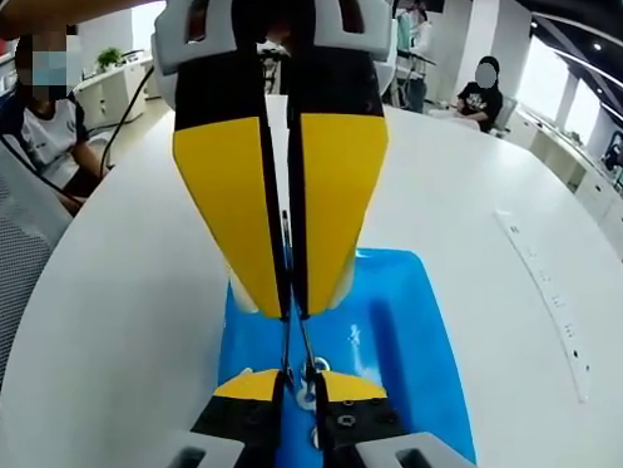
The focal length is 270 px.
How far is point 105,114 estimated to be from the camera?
2280mm

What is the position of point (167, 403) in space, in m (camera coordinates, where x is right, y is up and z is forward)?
(-0.092, -0.106, 0.125)

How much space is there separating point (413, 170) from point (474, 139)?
38.4 cm

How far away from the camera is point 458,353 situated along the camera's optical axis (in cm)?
17.2

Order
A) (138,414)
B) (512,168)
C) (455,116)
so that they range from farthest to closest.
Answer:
(455,116) → (512,168) → (138,414)

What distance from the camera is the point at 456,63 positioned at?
9.876 ft

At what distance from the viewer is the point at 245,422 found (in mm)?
63

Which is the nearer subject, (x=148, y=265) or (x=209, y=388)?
(x=209, y=388)

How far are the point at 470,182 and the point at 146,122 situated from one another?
3.15m

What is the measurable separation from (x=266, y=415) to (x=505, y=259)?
1.040ft

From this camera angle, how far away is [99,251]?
204 millimetres

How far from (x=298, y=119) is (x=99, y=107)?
12.643ft

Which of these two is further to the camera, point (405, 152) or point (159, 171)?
point (405, 152)

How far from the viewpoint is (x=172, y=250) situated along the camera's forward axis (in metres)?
0.22

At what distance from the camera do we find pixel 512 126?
6.991 ft

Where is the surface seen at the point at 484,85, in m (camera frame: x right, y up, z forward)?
(1.300, 1.138, 1.451)

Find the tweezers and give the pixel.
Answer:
[287,345]

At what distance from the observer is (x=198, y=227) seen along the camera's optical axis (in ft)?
0.79
